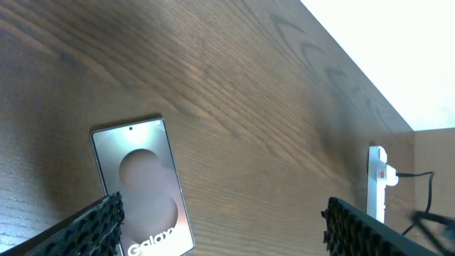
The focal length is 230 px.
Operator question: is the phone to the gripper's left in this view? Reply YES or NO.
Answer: YES
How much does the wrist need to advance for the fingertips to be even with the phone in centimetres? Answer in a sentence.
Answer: It's 14.0 centimetres.
